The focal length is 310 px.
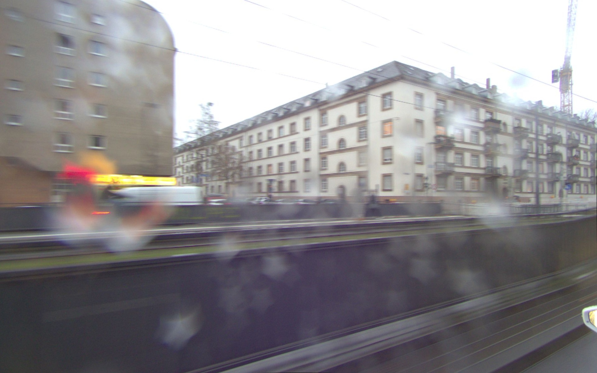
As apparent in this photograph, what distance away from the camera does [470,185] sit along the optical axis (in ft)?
141

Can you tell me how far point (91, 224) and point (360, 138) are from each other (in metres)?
34.3

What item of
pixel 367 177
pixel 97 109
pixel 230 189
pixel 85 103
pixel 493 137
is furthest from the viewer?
pixel 230 189

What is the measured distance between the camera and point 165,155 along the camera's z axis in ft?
99.3

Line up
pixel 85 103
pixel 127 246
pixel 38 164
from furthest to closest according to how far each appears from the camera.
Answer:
pixel 85 103
pixel 38 164
pixel 127 246

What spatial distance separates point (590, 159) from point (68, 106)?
287 feet

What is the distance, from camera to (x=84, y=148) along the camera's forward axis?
27.0 meters

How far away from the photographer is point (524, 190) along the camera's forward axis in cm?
4969

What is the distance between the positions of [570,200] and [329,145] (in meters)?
28.1

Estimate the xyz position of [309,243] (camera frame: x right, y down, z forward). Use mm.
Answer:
(289, 1648, 9620)

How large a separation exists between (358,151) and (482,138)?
18.8 metres

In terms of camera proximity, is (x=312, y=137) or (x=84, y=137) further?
(x=312, y=137)

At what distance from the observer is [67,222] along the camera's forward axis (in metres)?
10.7

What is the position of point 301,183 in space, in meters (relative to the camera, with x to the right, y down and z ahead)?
(0.16, -0.79, 49.35)

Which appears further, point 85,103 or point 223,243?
point 85,103

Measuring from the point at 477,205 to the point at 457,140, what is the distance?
19327 millimetres

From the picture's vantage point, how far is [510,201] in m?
25.4

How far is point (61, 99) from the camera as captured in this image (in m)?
26.4

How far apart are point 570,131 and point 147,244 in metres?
75.3

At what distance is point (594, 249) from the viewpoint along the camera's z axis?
5276 mm

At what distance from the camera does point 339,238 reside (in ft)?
34.9

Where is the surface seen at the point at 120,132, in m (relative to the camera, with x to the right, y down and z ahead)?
(-16.73, -4.99, 28.35)
